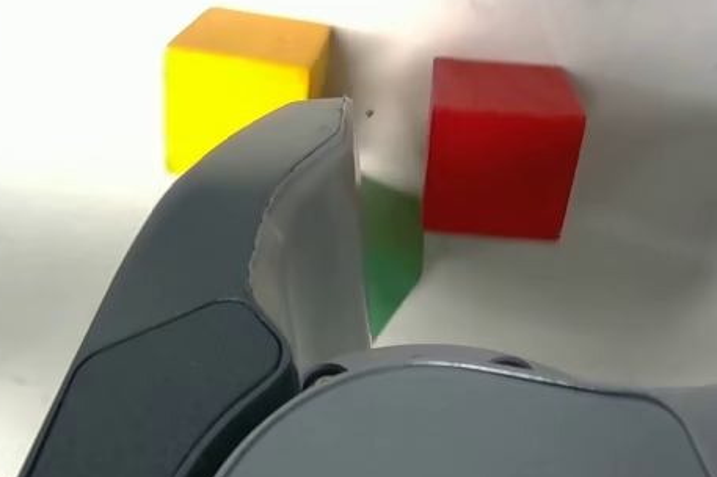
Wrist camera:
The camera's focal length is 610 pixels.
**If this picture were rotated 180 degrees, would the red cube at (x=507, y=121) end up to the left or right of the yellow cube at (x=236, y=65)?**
Left.

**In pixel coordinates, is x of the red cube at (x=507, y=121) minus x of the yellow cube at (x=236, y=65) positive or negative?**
Positive.

